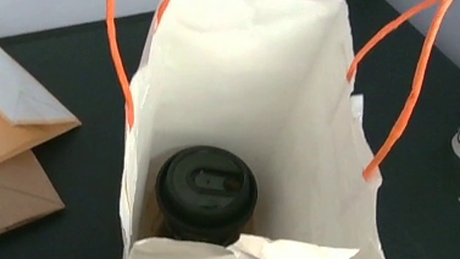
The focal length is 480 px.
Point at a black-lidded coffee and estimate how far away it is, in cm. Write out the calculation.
Location: (205, 189)
Edges: (155, 187), (256, 201)
Size in the image = √((256 - 155)² + (201 - 187)²) = 102 px
Actual size ≈ 8.8 cm
Distance from the camera = focal length · actual size / size in the image = 480 · 8.8 / 102 = 41.4 cm
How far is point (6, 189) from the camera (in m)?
0.478
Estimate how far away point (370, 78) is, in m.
0.725
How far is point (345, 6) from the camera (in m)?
0.317
